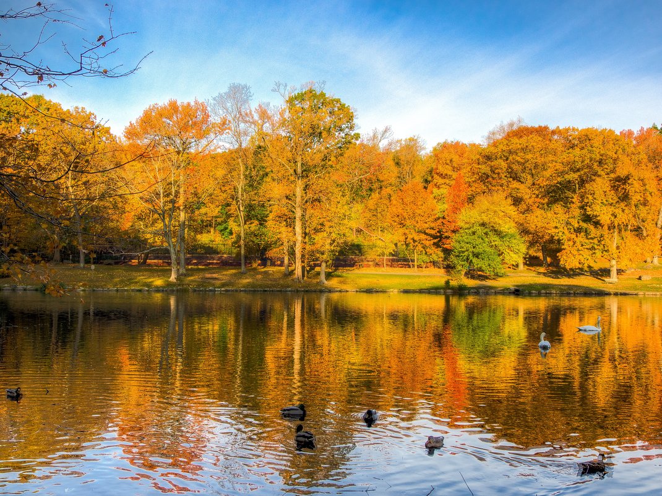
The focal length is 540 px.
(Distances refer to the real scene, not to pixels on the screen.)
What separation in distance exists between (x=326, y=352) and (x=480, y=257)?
3636cm

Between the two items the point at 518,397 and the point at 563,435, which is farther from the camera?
the point at 518,397

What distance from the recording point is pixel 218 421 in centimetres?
1166

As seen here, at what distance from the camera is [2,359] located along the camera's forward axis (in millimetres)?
17359

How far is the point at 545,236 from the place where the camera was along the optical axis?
5981 cm

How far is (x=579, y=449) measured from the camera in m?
10.5

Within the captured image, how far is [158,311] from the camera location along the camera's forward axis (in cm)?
3069

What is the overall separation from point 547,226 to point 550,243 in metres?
5.06

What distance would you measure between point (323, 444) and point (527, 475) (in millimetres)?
3694

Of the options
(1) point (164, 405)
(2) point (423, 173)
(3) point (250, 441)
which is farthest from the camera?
(2) point (423, 173)

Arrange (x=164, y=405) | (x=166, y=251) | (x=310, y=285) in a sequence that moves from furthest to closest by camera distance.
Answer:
1. (x=166, y=251)
2. (x=310, y=285)
3. (x=164, y=405)

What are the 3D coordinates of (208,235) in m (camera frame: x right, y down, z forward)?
(-14.70, -1.49, 65.31)

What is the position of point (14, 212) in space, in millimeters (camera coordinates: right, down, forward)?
(-8508, -965, 14594)

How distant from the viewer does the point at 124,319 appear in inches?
1073

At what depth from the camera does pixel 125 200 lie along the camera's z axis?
4838 centimetres

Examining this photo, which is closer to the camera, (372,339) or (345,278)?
(372,339)

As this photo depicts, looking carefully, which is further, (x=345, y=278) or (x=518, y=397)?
(x=345, y=278)

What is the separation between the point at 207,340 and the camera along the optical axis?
21922 millimetres

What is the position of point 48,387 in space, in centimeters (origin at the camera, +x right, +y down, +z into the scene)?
(-732, 362, 1406)

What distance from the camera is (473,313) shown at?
111ft

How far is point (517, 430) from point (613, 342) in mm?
14336

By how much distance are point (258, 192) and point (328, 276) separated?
10.9m

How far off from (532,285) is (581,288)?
4.26m
